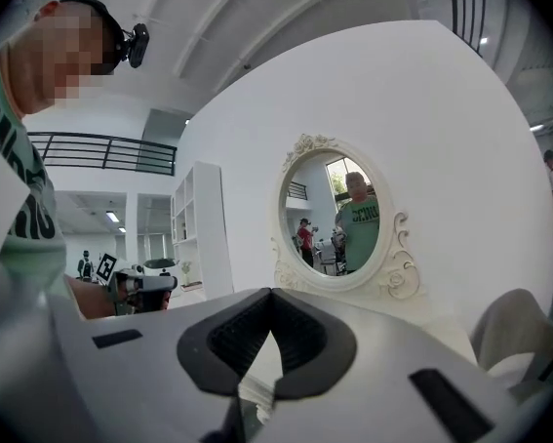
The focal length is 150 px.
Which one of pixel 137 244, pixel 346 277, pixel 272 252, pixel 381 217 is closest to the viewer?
pixel 381 217

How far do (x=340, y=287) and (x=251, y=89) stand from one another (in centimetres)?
160.4

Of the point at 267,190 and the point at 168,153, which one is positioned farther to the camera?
the point at 168,153

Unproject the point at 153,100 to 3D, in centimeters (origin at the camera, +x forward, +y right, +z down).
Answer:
(254.2, -337.7, -337.2)

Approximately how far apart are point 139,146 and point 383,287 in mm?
4844

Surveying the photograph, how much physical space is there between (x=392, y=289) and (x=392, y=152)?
1.648 feet

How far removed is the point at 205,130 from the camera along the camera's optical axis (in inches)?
67.64

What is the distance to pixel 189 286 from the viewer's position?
51.61 inches

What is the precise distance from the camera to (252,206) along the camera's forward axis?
3.242 feet

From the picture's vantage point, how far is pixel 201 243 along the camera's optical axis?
1.07 meters

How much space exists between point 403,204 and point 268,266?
0.75m

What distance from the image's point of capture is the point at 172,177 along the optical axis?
296.4cm

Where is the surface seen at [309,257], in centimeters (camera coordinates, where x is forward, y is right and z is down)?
(72.6, 16.8, 18.0)

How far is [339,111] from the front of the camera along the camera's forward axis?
556 millimetres

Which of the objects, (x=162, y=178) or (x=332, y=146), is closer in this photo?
(x=332, y=146)

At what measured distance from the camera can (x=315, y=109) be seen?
2.091 feet

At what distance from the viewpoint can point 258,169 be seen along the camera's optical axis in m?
0.94

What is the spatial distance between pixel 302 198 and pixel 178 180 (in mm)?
2905

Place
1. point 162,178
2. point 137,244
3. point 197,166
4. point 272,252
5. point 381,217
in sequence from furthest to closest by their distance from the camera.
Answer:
point 162,178 > point 137,244 > point 197,166 > point 272,252 > point 381,217

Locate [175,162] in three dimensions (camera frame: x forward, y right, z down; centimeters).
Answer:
(309.1, -256.6, -149.5)

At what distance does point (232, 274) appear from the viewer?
1179 mm

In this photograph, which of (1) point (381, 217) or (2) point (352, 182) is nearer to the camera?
(1) point (381, 217)

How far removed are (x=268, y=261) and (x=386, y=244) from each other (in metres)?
0.64
